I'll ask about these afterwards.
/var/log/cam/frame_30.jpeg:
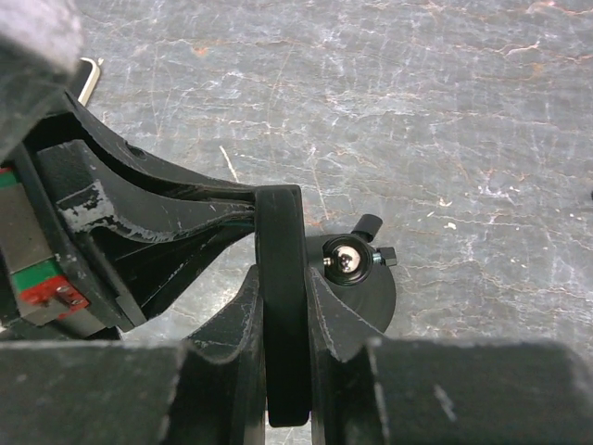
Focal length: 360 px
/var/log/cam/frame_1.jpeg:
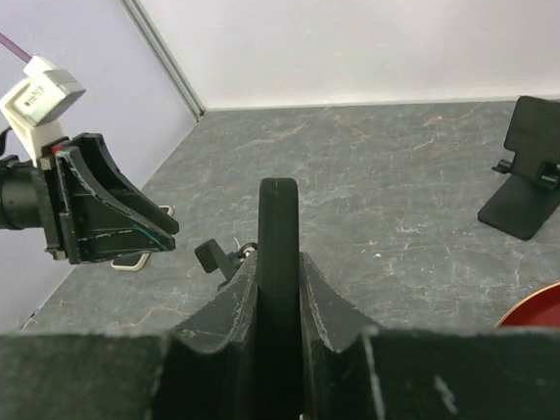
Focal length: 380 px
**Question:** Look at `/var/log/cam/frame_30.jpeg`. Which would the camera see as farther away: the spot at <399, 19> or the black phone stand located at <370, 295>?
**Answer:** The spot at <399, 19> is farther.

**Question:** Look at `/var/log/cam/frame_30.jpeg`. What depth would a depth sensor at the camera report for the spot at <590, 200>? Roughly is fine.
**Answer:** Close to 14 in.

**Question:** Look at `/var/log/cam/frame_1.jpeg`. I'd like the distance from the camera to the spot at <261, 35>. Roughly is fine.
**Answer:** Close to 32 in.

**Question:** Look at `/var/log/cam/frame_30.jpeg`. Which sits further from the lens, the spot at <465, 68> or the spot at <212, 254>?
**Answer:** The more distant is the spot at <465, 68>.

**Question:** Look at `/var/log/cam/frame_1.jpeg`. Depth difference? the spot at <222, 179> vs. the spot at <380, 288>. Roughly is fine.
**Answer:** Looks like 12 in.

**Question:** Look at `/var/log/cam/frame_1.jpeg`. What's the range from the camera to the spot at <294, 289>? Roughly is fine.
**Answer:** Estimated at 4 in.

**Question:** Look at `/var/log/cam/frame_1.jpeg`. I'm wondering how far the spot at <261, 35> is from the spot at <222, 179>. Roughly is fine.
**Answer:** That's roughly 13 in.

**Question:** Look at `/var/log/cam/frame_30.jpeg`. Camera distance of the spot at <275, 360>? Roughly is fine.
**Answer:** Approximately 4 in.

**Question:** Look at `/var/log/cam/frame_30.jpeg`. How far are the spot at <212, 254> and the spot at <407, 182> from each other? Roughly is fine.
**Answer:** Estimated: 10 in.

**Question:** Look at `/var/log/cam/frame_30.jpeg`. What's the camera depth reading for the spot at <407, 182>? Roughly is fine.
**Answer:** 15 in, roughly.

